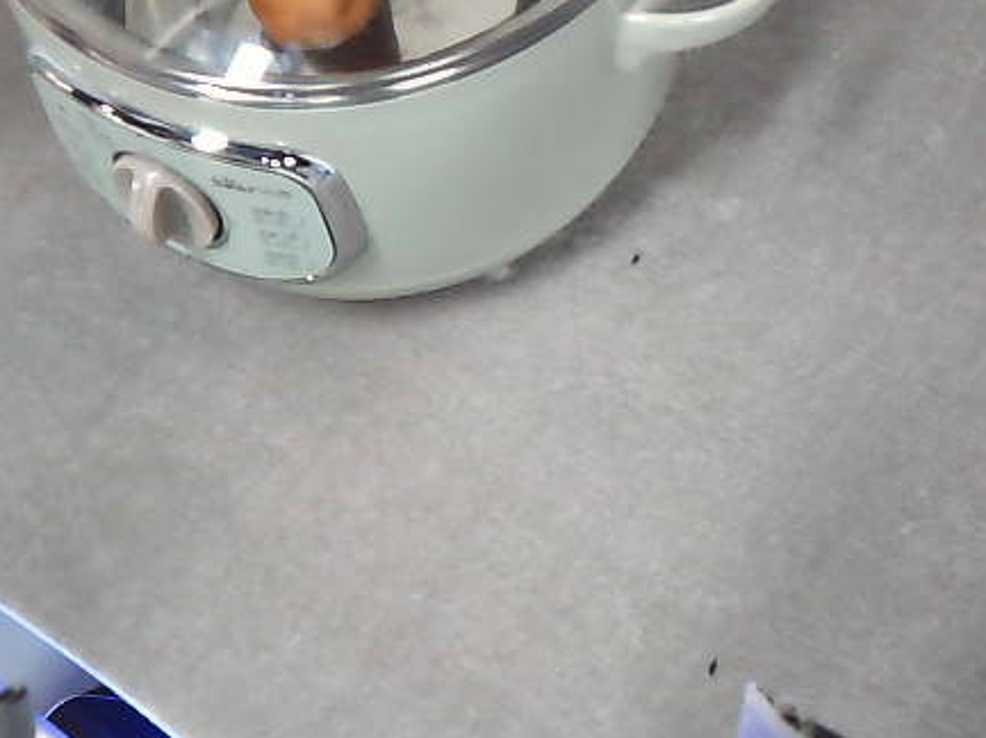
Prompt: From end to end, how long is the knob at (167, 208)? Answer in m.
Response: That's around 0.039 meters.

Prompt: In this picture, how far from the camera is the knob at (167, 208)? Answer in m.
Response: That's 0.338 meters.

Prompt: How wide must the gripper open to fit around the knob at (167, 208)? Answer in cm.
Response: About 2.3 centimeters.

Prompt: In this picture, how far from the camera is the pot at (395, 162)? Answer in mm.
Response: Looks like 322 millimeters.

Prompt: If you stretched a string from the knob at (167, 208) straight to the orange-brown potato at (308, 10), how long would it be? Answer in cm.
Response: Straight line: 9.4 centimeters.

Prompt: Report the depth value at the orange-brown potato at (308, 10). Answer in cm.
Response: About 36.5 centimeters from the camera.

